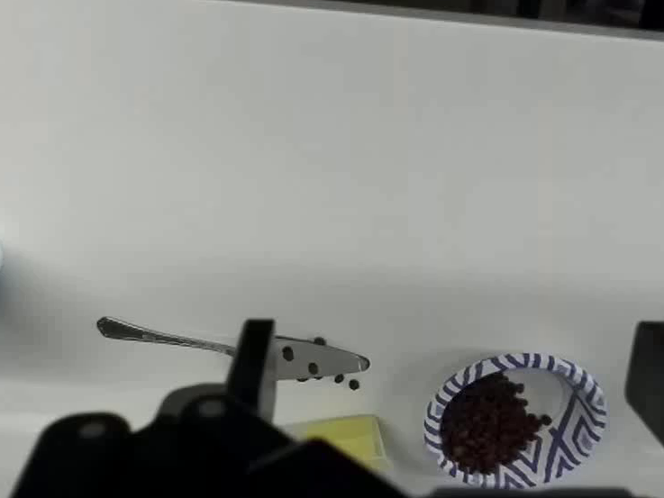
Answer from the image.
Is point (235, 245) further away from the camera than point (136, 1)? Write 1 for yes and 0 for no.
1
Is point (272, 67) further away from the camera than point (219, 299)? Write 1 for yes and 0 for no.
0
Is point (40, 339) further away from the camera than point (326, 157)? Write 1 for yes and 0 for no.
1
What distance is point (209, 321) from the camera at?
21.5 in
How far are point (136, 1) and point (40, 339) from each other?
11.6 in
